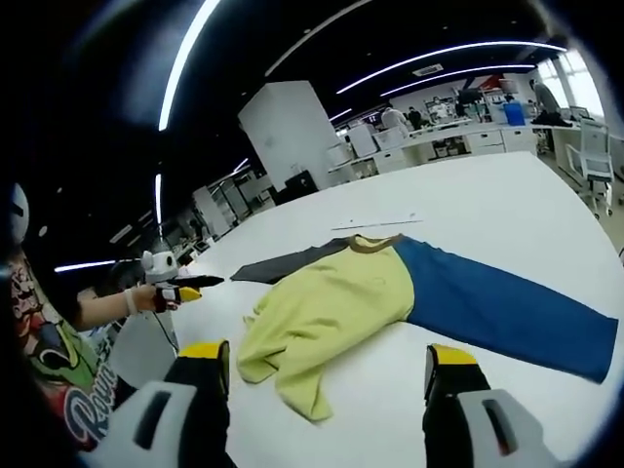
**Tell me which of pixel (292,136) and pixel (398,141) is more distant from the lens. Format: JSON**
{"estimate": "pixel (292,136)"}

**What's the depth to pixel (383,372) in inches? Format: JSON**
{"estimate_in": 7.4}

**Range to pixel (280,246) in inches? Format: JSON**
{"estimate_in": 28.7}

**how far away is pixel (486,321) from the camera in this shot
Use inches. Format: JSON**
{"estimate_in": 6.7}

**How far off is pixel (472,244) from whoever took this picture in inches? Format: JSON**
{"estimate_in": 11.3}

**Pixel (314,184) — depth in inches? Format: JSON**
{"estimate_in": 111.3}

